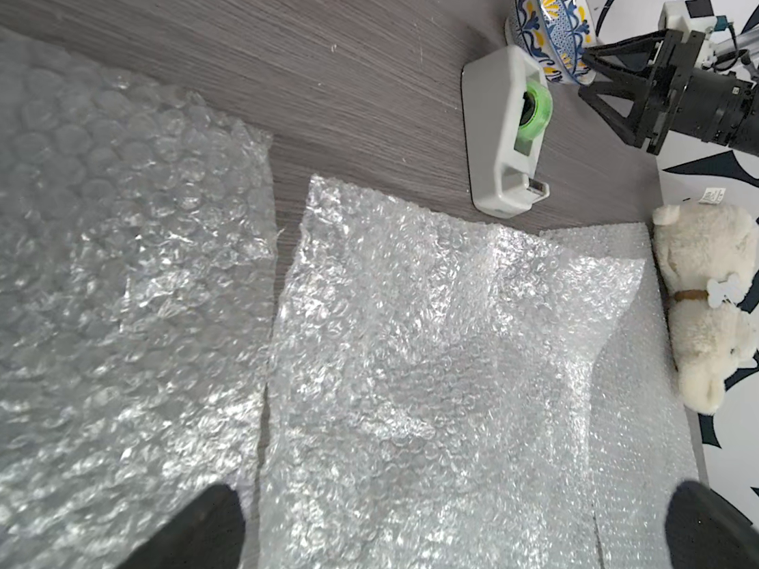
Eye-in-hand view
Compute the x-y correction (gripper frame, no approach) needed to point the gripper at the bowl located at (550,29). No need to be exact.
right 0.09 meters; up 0.07 meters

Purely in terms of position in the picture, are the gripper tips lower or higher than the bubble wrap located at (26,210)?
lower

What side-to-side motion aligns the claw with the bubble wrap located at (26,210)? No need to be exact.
left 0.14 meters

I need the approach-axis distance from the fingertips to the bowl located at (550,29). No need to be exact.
~0.38 meters

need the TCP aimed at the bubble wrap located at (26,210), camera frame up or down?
up

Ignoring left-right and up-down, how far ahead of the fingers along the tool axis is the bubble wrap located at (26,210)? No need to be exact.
~0.08 meters

